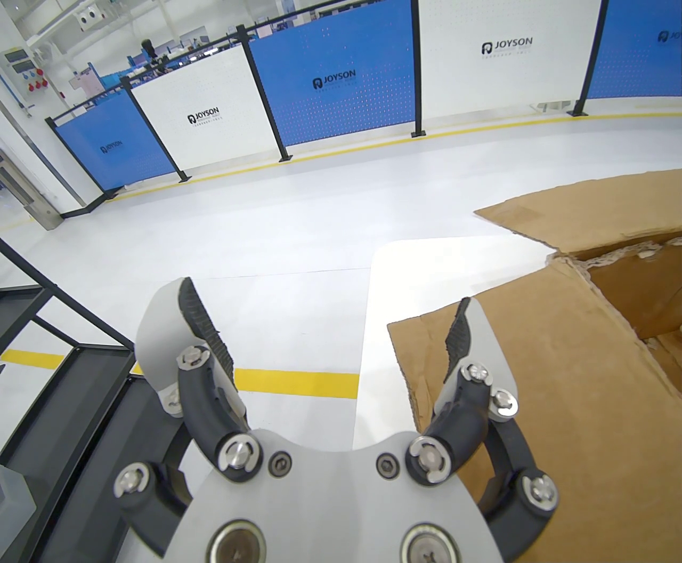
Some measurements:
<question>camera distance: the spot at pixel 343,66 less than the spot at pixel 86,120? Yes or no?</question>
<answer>yes</answer>
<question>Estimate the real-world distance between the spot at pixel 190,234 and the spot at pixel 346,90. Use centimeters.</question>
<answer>190 cm</answer>
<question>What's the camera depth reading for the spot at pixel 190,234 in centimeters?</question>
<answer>207 cm</answer>
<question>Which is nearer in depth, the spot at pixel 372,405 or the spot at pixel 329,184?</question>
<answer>the spot at pixel 372,405</answer>
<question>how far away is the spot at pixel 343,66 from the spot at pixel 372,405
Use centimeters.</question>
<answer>279 cm</answer>
